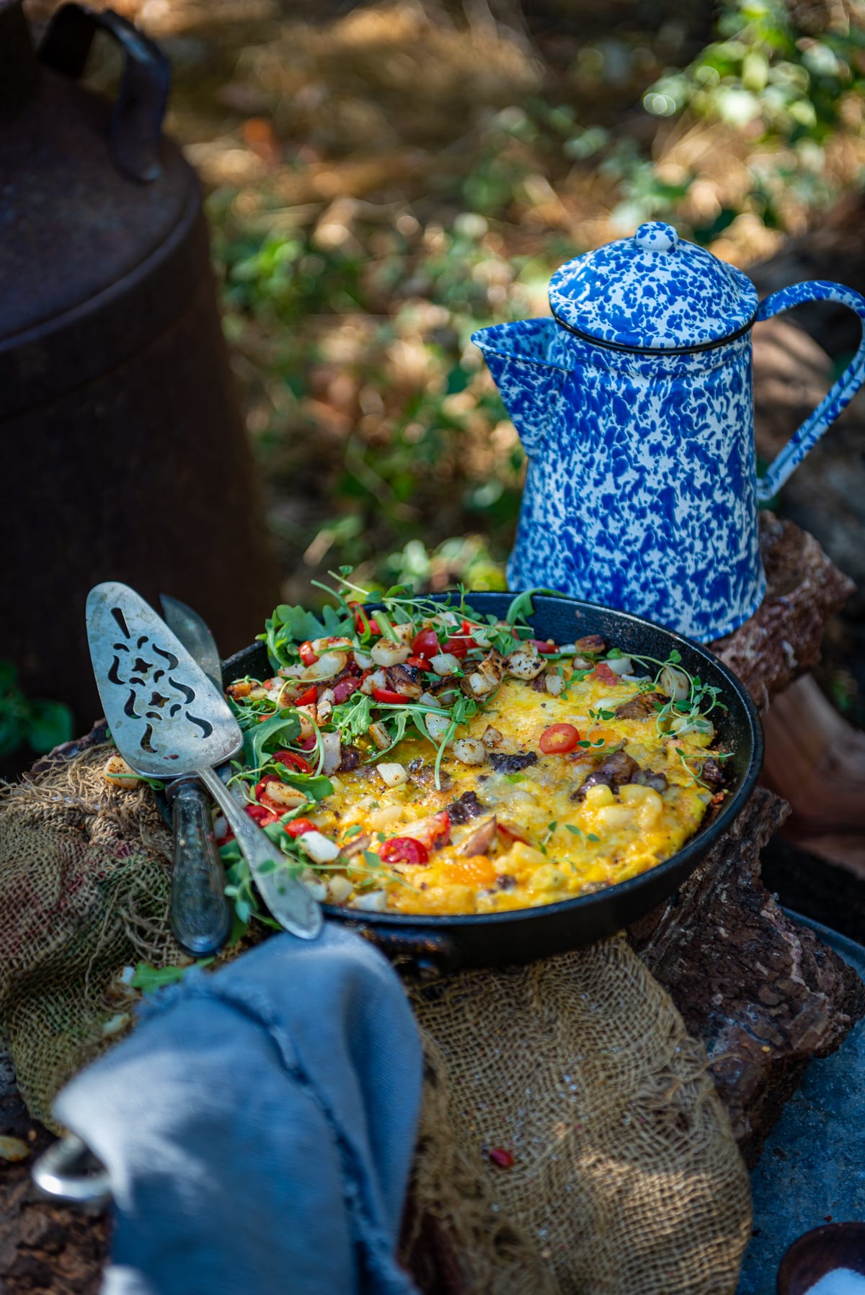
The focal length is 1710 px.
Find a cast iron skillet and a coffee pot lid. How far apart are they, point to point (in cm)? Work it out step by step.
Cast iron skillet: pixel (585, 908), depth ~ 81.9 cm
Coffee pot lid: pixel (654, 293), depth ~ 98.6 cm
Gap across the image ~ 33.3 cm
Depth gap = 98.6 - 81.9 = 16.7 cm
Distance = sqrt(gap across the image**2 + depth gap**2) = sqrt(33.3**2 + 16.7**2) = 37.3 cm
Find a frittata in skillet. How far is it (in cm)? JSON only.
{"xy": [463, 758], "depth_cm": 93.3}
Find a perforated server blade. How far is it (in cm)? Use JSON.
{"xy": [180, 730], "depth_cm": 93.0}
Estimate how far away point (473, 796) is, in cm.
90.2
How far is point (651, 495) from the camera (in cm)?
102.8
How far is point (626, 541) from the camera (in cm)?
104.6
